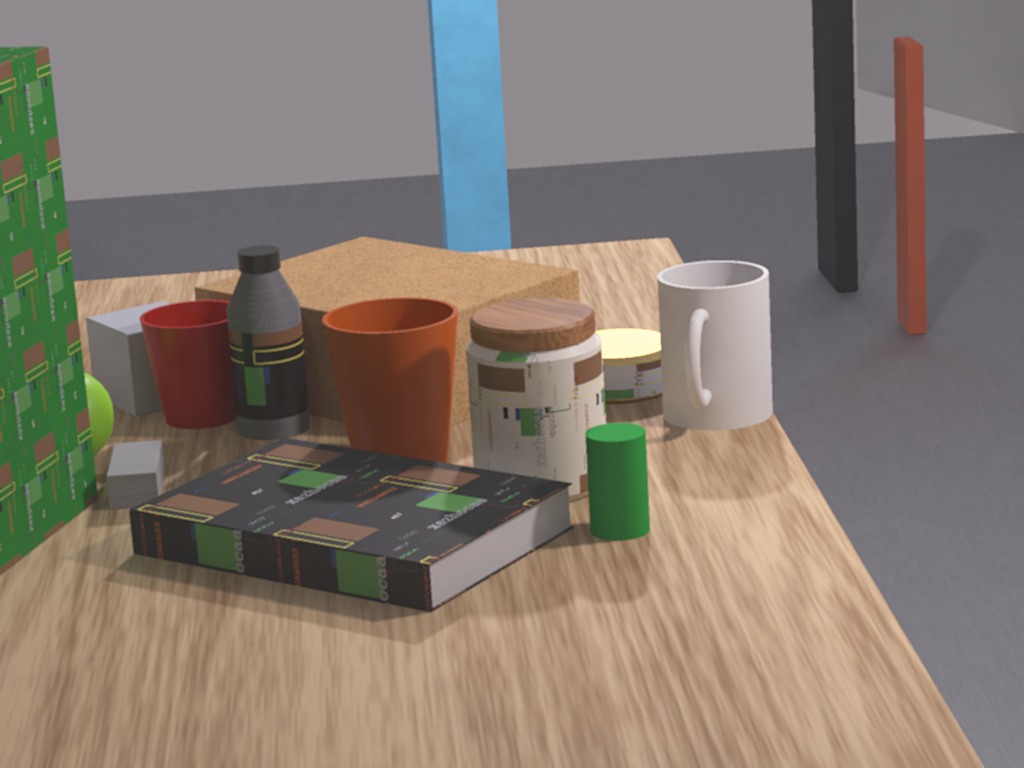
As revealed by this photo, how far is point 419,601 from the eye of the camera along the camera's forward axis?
146.7 centimetres

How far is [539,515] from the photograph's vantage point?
1.556 m

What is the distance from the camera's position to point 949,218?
18.167ft

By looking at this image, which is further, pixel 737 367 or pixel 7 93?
pixel 737 367

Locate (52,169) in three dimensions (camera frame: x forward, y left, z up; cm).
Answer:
(161.6, 29.3, 13.7)

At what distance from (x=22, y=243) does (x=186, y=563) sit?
225 mm

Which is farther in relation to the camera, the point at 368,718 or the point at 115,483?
the point at 115,483

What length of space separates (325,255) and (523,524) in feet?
1.626

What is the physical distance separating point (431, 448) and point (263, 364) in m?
0.156

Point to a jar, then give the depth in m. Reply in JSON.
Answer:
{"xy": [535, 388], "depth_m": 1.604}

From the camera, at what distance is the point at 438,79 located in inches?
129.96

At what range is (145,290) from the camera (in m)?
2.238

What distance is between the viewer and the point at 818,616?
1.425 m

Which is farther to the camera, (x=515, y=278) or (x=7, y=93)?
(x=515, y=278)

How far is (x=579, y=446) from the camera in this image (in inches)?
63.92

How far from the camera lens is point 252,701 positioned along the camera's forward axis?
135.7 centimetres

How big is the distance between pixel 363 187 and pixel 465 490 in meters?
4.666

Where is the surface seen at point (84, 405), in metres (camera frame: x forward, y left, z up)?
(1.669, 0.282, -0.014)
